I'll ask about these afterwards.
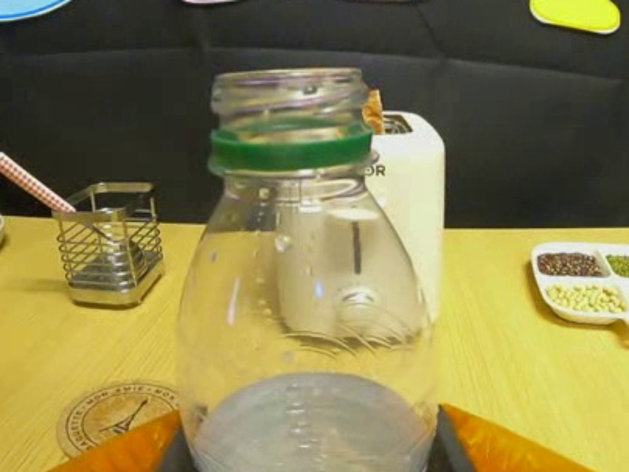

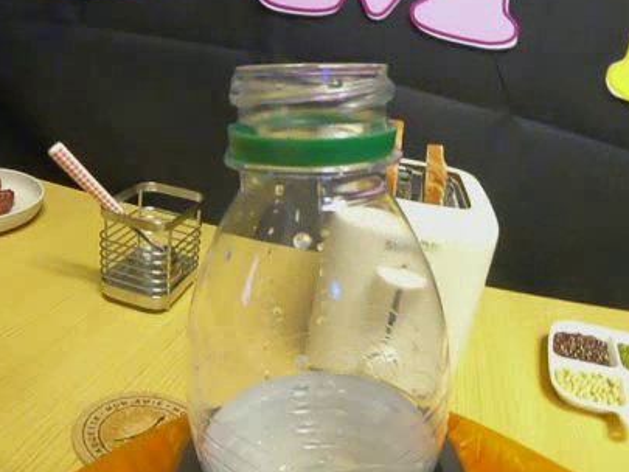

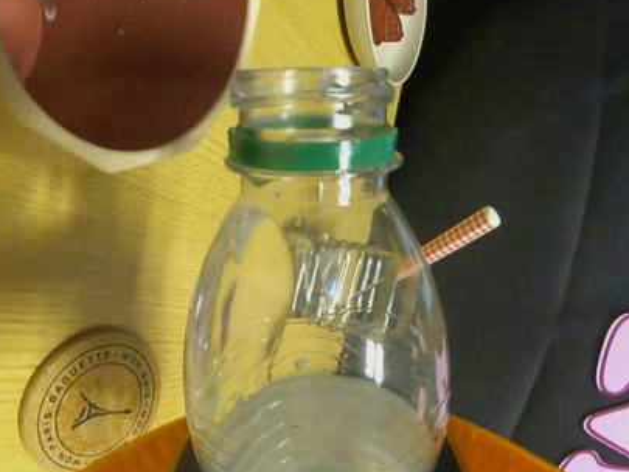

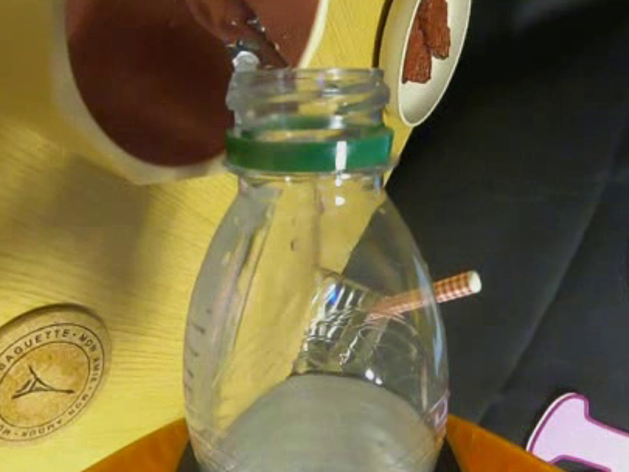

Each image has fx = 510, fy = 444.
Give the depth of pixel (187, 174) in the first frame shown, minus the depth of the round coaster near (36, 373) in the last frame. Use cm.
44.5
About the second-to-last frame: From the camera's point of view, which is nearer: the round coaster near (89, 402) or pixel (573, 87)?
round coaster near (89, 402)
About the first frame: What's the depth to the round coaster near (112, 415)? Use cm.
26.5
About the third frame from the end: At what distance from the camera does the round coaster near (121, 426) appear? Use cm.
28.5
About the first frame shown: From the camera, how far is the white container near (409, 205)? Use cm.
31.5
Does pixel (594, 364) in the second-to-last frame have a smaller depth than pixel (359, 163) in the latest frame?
No
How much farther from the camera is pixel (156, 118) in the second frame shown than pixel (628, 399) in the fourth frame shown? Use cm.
17.0
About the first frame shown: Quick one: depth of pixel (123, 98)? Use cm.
65.3
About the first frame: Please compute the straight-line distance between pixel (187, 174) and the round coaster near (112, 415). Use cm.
47.8
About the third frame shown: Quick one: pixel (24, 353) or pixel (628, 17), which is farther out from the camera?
pixel (628, 17)
